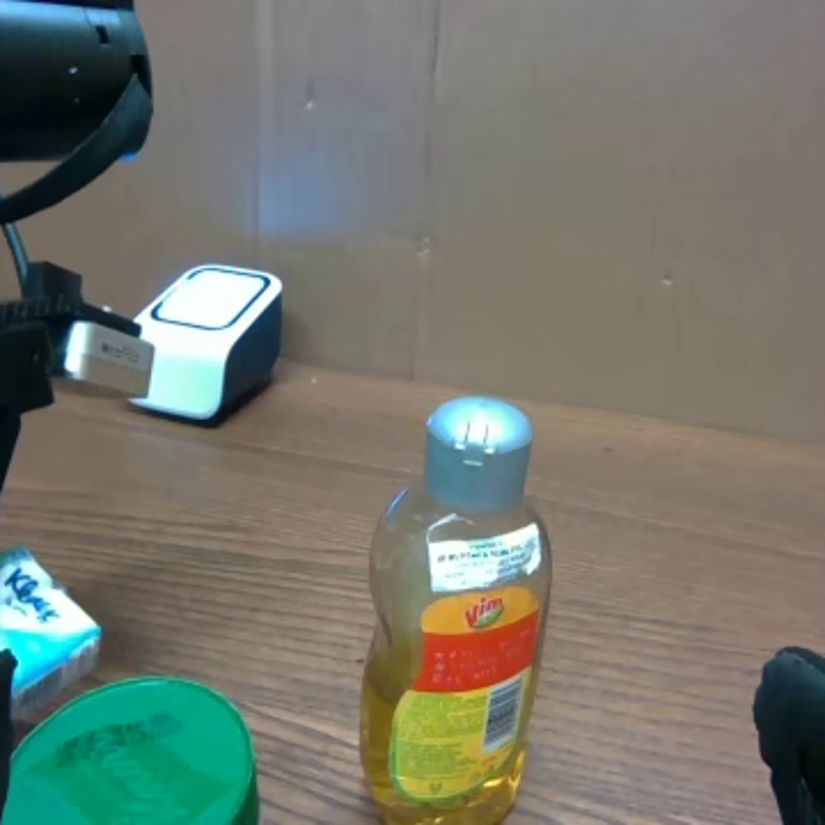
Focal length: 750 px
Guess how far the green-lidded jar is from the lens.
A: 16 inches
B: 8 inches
B
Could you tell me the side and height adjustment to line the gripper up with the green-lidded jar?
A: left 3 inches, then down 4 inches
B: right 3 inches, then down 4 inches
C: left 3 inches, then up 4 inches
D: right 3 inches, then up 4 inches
A
